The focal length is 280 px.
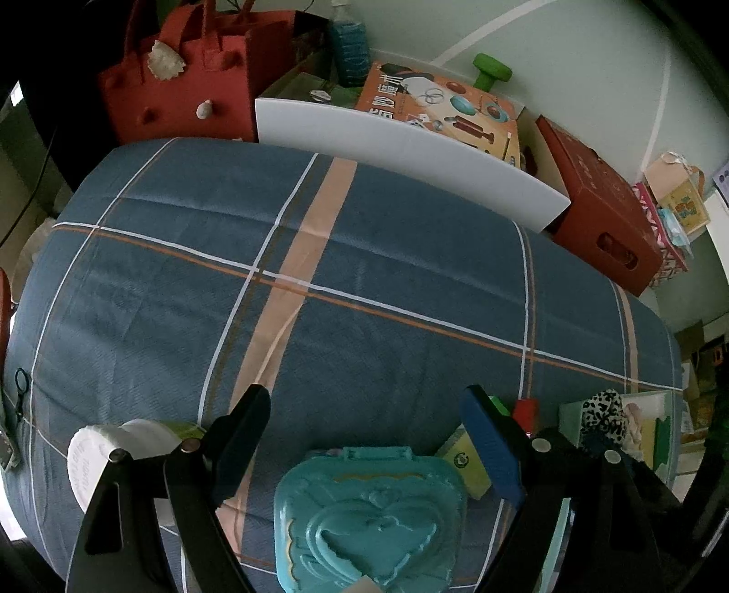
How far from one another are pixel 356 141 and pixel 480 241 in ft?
0.58

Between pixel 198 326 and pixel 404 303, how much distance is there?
158 mm

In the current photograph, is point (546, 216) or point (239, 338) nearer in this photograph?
point (239, 338)

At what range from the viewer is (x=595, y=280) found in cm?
28.8

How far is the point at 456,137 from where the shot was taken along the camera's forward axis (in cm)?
29.8

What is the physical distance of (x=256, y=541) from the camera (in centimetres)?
13.7

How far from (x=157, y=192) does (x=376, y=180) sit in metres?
0.23

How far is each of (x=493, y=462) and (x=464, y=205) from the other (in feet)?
0.88

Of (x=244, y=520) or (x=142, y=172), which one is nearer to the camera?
(x=244, y=520)

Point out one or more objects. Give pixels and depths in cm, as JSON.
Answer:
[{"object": "teal heart-embossed case", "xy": [369, 520], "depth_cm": 8.7}]

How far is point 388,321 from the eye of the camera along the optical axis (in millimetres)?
209

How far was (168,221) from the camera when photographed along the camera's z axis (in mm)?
203

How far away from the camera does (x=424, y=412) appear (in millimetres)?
190

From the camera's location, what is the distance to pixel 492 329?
0.22 m

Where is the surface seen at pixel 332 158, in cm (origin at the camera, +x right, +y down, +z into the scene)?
(-3.2, -16.7, 26.7)

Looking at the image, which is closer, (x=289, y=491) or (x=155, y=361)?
(x=289, y=491)

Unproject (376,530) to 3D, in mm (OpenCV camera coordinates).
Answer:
(5, 84, 86)

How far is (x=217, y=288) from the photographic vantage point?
0.19 meters
